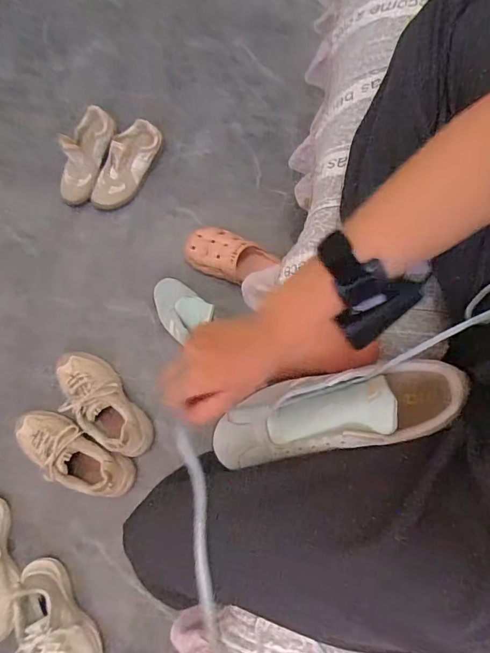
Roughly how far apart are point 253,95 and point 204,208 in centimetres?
28.8

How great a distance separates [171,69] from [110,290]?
2.008ft

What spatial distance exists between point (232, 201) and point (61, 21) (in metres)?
0.607

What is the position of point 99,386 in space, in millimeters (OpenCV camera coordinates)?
(-284, 117, 821)

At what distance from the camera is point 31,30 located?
1035 mm

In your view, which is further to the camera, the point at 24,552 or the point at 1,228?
the point at 1,228

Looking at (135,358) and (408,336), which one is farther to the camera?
(135,358)

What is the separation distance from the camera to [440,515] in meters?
0.337

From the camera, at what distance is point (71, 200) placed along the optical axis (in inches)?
38.68

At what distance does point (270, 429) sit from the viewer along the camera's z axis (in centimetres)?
42.6

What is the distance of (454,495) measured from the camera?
1.101 ft

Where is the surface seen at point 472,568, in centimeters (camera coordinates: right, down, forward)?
(17.4, 18.5, 32.1)

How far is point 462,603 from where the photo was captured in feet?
1.054

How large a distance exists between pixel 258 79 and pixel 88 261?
0.616 meters

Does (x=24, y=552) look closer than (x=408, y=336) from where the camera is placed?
No

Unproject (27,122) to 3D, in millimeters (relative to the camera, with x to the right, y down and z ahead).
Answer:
(-519, -488, 1005)

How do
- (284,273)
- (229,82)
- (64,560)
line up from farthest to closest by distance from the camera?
(229,82), (64,560), (284,273)

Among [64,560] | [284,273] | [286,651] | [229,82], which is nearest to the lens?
[286,651]

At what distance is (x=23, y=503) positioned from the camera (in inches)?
34.21

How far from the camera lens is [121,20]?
3.456 feet

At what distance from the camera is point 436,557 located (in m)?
0.332

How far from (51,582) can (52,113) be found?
1038mm

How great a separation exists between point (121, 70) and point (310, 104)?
51.1 cm
